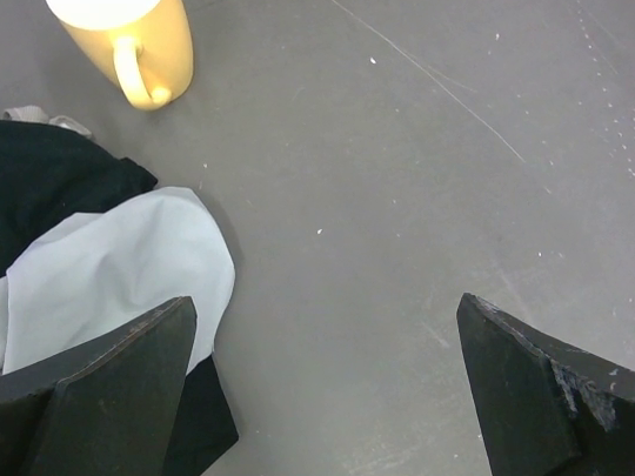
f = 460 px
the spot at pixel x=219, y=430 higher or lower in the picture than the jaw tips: lower
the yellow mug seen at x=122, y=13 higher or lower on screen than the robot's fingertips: higher
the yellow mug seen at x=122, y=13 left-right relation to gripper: left
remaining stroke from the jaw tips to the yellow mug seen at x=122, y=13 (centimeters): 21.6
